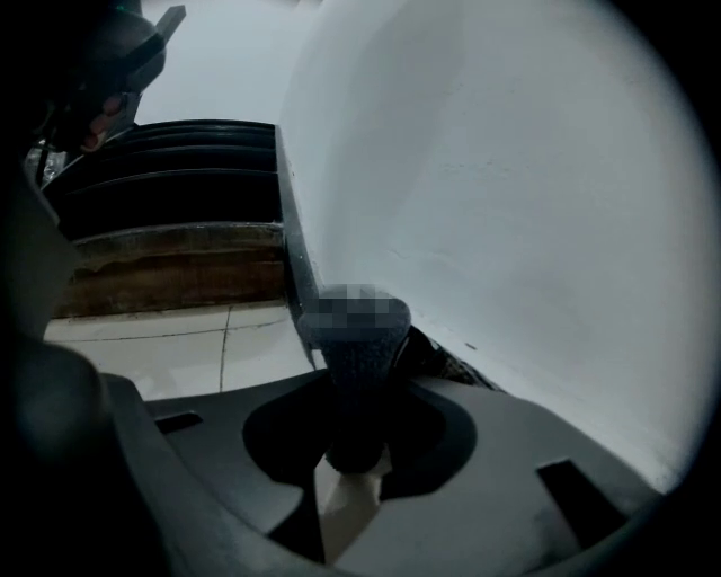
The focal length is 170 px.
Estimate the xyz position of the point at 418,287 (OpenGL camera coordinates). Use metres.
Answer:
(0.040, -0.005, -0.118)

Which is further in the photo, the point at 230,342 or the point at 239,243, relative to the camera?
the point at 239,243

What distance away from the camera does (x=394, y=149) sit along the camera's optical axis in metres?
0.125

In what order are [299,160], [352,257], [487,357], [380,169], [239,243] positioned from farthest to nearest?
[299,160], [239,243], [352,257], [380,169], [487,357]

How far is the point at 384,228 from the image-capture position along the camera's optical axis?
0.143m

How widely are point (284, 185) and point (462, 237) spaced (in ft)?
1.540

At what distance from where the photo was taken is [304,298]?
0.235 m

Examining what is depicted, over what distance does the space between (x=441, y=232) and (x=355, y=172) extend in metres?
0.135

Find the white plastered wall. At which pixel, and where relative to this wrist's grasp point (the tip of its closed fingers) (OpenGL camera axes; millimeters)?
(508, 214), offset (81, 87, 40)

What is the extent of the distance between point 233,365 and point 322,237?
0.216 m

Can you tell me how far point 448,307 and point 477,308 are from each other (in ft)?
0.058

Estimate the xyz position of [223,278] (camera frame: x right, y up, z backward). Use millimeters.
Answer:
(-264, 4, -270)

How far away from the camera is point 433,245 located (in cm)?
10.6

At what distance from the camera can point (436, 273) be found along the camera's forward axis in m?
0.105

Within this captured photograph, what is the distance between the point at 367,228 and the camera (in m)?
0.161

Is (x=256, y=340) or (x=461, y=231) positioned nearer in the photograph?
(x=461, y=231)

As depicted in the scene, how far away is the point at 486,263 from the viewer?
79 mm

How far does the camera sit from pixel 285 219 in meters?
0.325
